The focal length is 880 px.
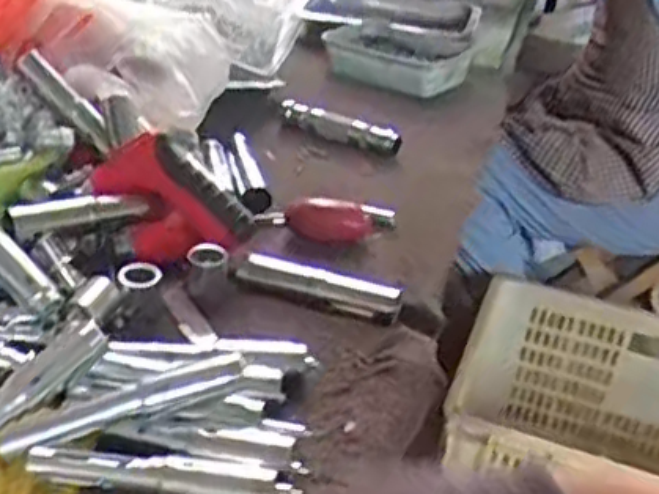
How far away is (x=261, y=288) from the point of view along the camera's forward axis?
66.6 centimetres

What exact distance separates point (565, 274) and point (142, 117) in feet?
3.545

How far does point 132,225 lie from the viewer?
2.219ft

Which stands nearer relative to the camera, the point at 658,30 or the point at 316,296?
the point at 316,296

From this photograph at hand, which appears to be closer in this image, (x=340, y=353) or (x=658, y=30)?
(x=340, y=353)

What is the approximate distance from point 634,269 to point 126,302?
114.0 centimetres

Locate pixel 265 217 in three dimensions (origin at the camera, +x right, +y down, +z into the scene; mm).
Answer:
(-56, -25, 759)

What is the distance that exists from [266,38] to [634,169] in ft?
1.937

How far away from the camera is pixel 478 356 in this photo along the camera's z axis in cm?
137.3

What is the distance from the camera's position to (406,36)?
1.229m

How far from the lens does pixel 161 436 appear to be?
19.67 inches

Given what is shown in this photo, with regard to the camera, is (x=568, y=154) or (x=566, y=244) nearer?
(x=568, y=154)

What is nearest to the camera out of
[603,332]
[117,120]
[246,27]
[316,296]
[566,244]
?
[316,296]

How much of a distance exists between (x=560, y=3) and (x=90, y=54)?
143.6 centimetres

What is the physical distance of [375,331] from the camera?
0.639 metres

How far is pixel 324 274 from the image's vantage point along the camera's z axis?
66.1cm

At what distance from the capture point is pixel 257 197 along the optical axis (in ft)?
2.535

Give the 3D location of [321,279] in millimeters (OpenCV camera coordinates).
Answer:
(-6, 24, 663)

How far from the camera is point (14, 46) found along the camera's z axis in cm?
78.4

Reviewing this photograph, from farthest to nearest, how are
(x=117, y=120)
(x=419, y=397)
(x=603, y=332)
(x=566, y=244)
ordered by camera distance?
(x=566, y=244) → (x=603, y=332) → (x=117, y=120) → (x=419, y=397)

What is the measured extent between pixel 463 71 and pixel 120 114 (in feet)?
1.742

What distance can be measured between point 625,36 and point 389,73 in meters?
0.458

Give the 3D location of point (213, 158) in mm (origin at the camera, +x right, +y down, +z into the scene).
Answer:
(-109, -83, 826)
